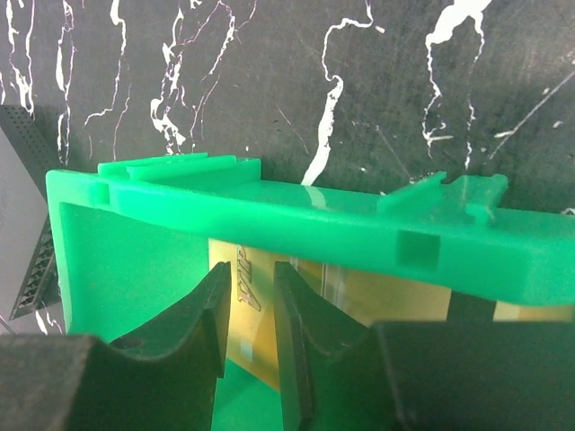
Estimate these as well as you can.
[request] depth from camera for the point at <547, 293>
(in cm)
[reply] 6.2
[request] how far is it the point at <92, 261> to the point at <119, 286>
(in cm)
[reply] 1.6
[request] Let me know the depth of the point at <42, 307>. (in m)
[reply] 0.336
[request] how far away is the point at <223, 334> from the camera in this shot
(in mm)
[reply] 134
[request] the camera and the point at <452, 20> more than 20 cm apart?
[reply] No.
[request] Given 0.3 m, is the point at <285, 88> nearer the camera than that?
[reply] Yes.
